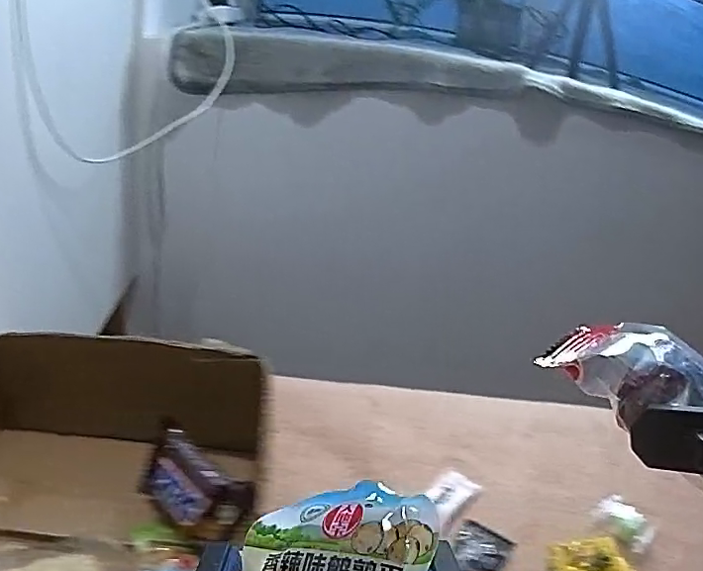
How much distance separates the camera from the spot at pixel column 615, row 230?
Its depth is about 78.5 cm.
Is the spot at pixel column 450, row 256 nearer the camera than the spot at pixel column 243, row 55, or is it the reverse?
The spot at pixel column 243, row 55, by the look of it.
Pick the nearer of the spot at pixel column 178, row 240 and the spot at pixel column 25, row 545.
Should be the spot at pixel column 25, row 545.
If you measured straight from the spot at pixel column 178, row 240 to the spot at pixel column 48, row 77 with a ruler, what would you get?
They're about 35.4 cm apart.
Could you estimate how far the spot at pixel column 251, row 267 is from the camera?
The spot at pixel column 251, row 267 sits about 80.1 cm away.
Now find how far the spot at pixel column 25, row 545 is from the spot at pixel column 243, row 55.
They're about 59.6 cm apart.
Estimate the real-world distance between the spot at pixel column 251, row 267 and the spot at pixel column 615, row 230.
roughly 49.7 cm
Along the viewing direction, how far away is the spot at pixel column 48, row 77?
Approximately 45.0 cm.
